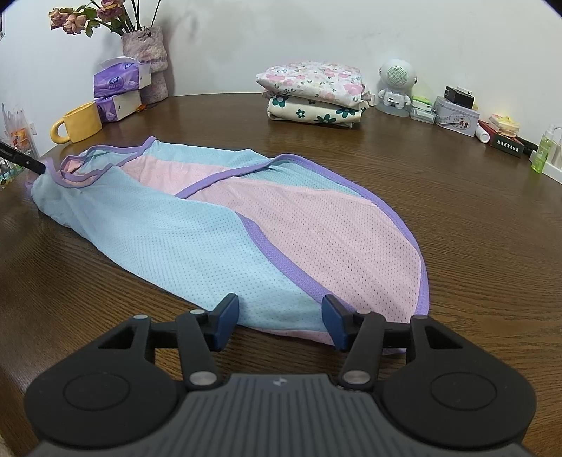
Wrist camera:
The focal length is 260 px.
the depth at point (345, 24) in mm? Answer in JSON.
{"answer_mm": 455}
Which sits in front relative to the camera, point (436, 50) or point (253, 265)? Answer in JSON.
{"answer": "point (253, 265)"}
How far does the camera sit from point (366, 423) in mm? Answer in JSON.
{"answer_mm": 41}
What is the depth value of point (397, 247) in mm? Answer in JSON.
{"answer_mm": 205}
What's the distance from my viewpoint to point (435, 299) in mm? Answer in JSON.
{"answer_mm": 170}
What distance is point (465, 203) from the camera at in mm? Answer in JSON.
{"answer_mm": 261}
